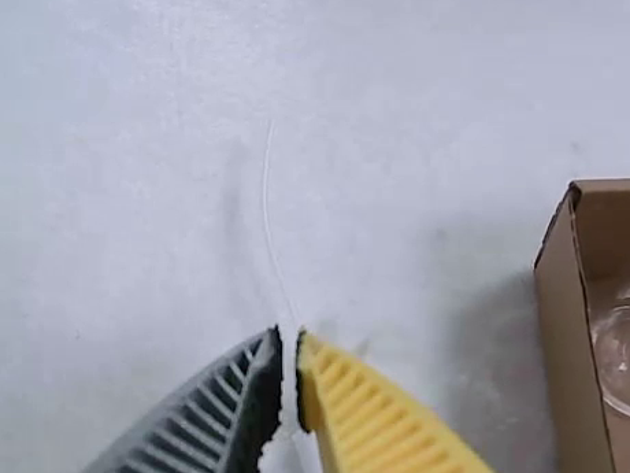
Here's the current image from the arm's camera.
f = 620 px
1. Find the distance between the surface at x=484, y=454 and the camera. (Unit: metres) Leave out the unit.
0.181
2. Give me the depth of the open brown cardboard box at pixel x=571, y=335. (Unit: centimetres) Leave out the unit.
17.2
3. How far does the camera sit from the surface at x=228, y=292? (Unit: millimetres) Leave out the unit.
209
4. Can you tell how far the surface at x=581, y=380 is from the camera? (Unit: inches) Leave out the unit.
6.5
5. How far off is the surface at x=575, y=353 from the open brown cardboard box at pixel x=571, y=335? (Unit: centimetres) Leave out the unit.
0.6
